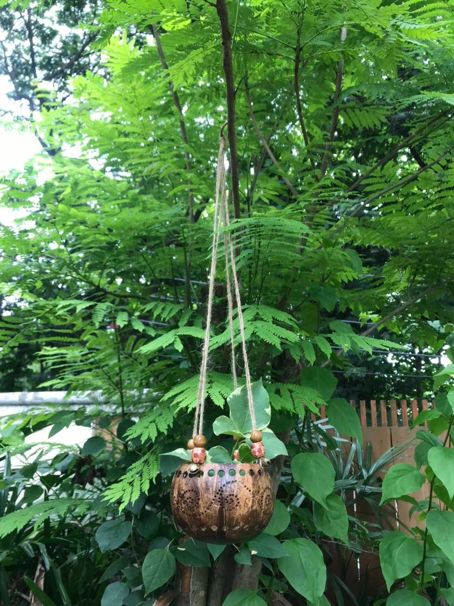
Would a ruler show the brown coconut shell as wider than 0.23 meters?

no

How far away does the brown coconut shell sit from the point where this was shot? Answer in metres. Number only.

0.756

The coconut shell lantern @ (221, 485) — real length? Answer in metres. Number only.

0.482

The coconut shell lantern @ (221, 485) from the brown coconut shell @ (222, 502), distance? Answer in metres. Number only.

0.018

